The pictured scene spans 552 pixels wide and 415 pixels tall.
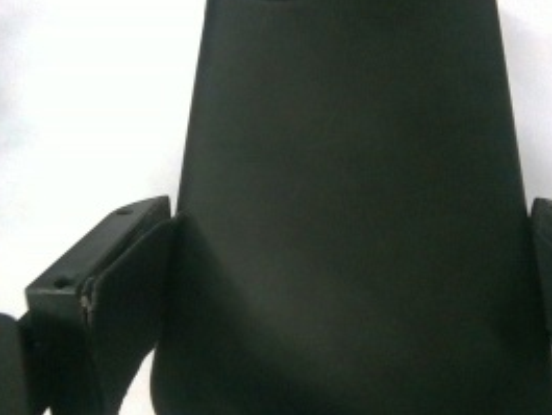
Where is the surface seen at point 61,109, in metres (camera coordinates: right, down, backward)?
(-0.099, -0.045, -0.214)

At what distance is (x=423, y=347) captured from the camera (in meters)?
0.085

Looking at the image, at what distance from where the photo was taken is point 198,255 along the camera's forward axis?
0.322 feet

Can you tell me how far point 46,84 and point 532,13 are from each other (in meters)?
0.226

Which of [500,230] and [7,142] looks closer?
[500,230]

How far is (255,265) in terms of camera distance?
3.74 inches

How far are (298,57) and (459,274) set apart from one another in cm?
7.5

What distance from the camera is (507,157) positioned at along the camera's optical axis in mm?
100

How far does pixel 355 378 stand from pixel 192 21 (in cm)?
19.1

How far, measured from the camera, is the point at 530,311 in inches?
3.38

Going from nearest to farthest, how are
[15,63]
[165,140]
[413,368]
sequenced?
[413,368] → [165,140] → [15,63]

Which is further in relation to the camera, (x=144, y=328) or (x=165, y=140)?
(x=165, y=140)

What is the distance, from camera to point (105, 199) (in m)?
0.192

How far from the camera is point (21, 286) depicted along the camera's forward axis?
184mm

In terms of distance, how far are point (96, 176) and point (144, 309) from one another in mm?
127

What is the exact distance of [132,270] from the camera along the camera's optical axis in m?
0.080

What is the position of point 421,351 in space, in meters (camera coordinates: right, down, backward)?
(0.028, 0.027, -0.084)

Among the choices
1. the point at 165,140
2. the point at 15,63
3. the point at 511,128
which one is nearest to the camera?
the point at 511,128

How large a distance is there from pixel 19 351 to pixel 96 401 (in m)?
0.016

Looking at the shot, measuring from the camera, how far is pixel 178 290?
9.6cm

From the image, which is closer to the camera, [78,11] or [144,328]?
[144,328]

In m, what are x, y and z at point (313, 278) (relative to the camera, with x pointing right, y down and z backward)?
(0.008, 0.014, -0.092)

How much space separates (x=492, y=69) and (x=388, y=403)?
0.089m
